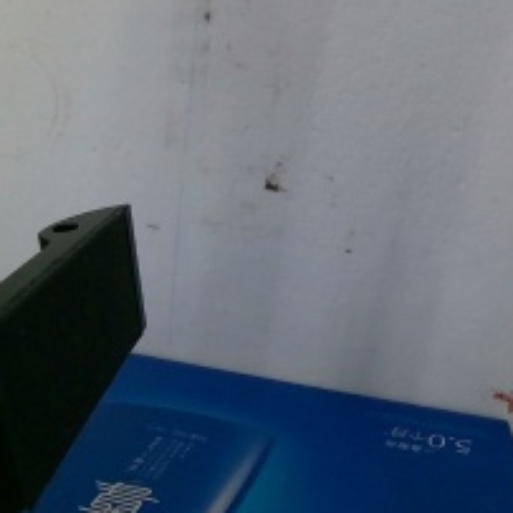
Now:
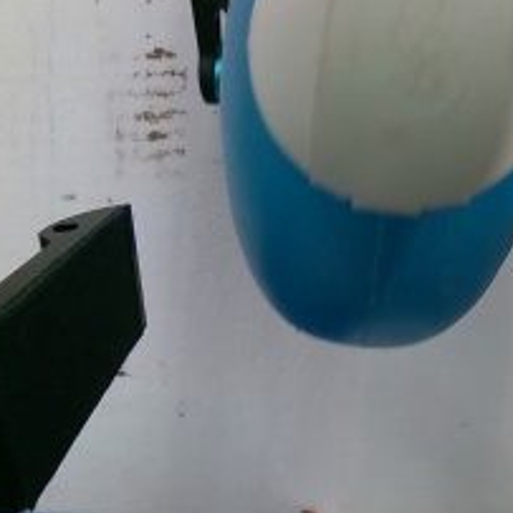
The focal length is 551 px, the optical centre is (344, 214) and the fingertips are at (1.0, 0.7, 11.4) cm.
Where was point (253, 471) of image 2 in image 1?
[438, 335]
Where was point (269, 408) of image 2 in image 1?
[468, 252]
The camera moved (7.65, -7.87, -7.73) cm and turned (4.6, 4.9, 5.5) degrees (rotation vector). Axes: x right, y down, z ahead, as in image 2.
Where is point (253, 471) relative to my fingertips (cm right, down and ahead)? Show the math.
Same point in image 1: (438, 335)
Lens distortion: small
Without the rotation = (438, 335) rotated by (-4.6, -4.9, -5.5) degrees = (405, 373)
Parallax in x = 405 - 253 = 152 px
Pixels from centre = 405 - 344 = 61 px
Depth = (focal length × move right - pixels from centre × move ahead) / parallax = (551 × 7.65 - 61 × (-7.73)) / 152 = (4215.15 - (-471.53)) / 152 = 4686.68 / 152 = 30.8 cm
Right of the camera = (x - centre x) × depth / focal length = (253 - 344) × 30.8 / 551 = -5.1 cm
Down from the camera = (y - centre y) × depth / focal length = (471 - 214) × 30.8 / 551 = 14.4 cm
Offset = (right, down, depth) - fingertips = (-5.1, 14.4, 30.8) - (1.0, 0.7, 11.4) = (-6.1, 13.7, 19.4) cm
Between the fingers? no
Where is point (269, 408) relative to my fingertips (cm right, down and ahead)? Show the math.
Same point in image 1: (468, 252)
Lens distortion: small
Without the rotation = (468, 252) rotated by (-4.6, -4.9, -5.5) degrees = (425, 286)
Parallax in x = 425 - 269 = 156 px
Pixels from centre = 425 - 344 = 81 px
Depth = (focal length × move right - pixels from centre × move ahead) / parallax = (551 × 7.65 - 81 × (-7.73)) / 156 = (4215.15 - (-626.13)) / 156 = 4841.28 / 156 = 31.0 cm
Right of the camera = (x - centre x) × depth / focal length = (269 - 344) × 31.0 / 551 = -4.2 cm
Down from the camera = (y - centre y) × depth / focal length = (408 - 214) × 31.0 / 551 = 10.9 cm
Offset = (right, down, depth) - fingertips = (-4.2, 10.9, 31.0) - (1.0, 0.7, 11.4) = (-5.2, 10.2, 19.6) cm
Between the fingers? no
